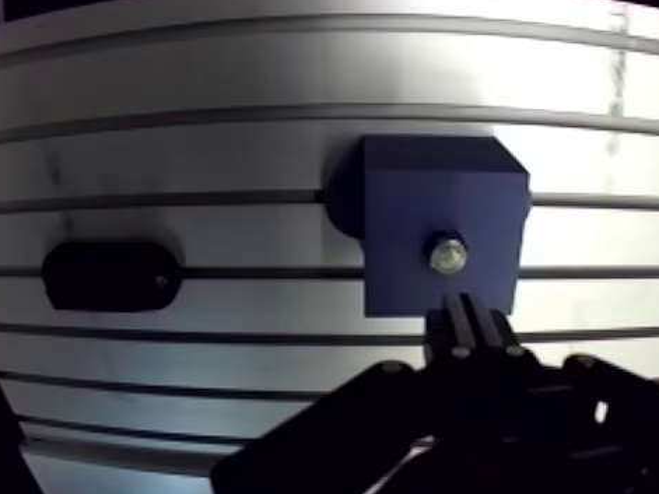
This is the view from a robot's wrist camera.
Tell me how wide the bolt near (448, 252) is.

17 mm.

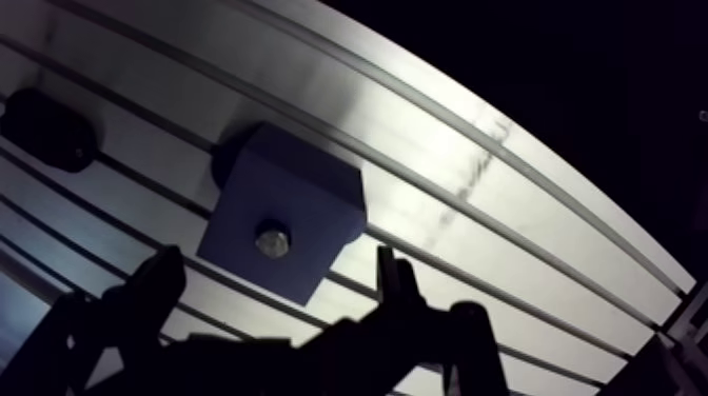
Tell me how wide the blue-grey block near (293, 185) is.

73 mm.

